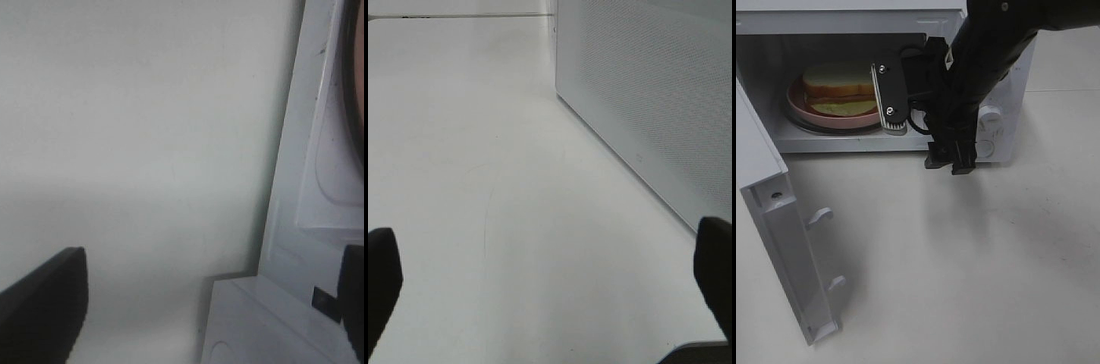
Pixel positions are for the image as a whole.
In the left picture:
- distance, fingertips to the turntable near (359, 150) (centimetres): 17.7
